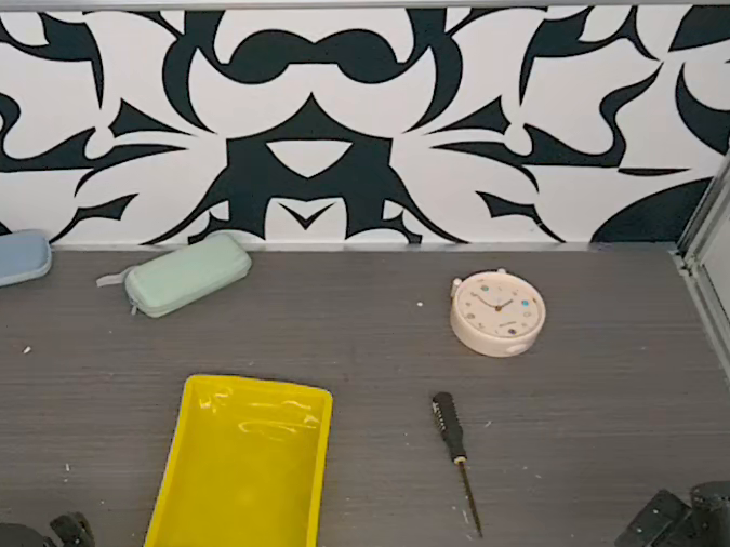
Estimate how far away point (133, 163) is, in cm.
117.4
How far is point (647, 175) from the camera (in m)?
1.201
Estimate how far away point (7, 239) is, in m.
1.228
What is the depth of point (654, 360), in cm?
113.7
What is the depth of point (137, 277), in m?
1.152
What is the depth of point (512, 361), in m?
1.132
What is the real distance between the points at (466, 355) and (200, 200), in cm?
44.7
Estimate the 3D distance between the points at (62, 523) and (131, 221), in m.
0.605
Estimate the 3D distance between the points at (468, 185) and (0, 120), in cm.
66.5
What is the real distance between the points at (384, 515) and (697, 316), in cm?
58.4
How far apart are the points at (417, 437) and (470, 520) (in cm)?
12.4
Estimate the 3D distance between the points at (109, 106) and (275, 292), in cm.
34.1
